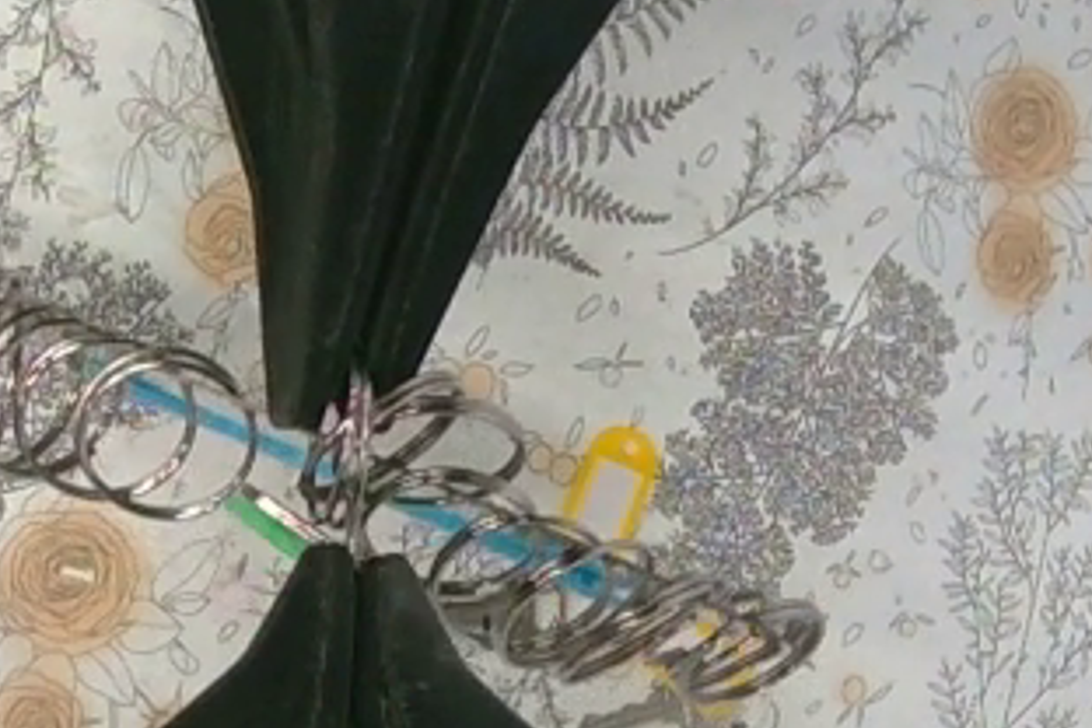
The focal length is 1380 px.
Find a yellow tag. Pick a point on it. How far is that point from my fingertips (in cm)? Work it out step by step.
Where the fingertips would meet: at (359, 586), depth ≈ 14.9 cm
Yellow tag: at (614, 484), depth ≈ 40.9 cm
Forward = object depth − fingertip depth = 40.9 − 14.9 = 26.0 cm
Right of the fingertips ≈ 7.5 cm
Down from the fingertips ≈ 0.2 cm
Total distance = √(forward² + right² + down²) = √(26.0² + 7.5² + 0.2²) = 27.1 cm
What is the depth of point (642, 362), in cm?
41.1
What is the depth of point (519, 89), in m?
0.133
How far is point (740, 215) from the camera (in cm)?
41.5
